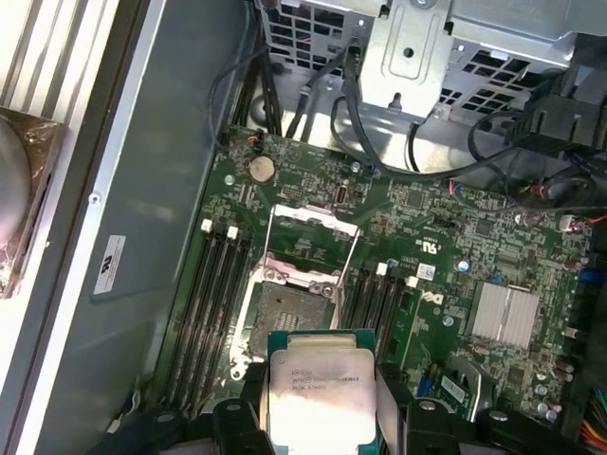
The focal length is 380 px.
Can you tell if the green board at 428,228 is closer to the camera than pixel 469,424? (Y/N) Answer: N
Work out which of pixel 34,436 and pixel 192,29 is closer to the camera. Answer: Pixel 34,436
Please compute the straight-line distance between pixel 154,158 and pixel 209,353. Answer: 0.162 m
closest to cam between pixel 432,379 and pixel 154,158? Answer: Pixel 154,158
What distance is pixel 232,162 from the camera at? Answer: 0.302 m
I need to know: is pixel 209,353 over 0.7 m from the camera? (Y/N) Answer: N
